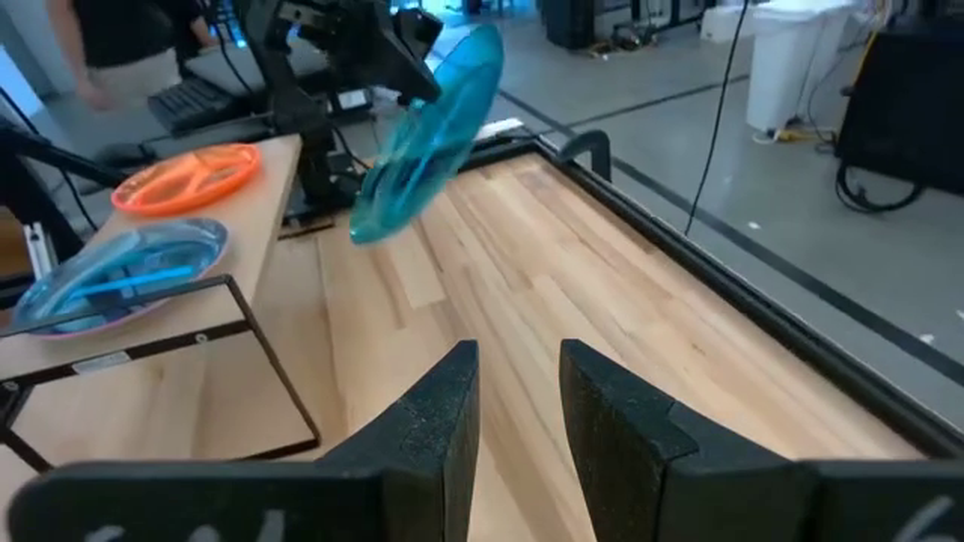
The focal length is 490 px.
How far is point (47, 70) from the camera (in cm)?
378.3
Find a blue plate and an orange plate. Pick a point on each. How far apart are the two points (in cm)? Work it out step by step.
Blue plate: at (430, 143), depth ≈ 33.3 cm
Orange plate: at (196, 178), depth ≈ 54.3 cm
Offset in the image plane ≈ 28.4 cm
Depth offset = 54.3 − 33.3 = 21.0 cm
Straight-line distance = √(offset in the image plane² + depth offset²) = √(28.4² + 21.0²) = 35.3 cm
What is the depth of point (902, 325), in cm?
146.7
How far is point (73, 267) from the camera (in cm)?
41.1
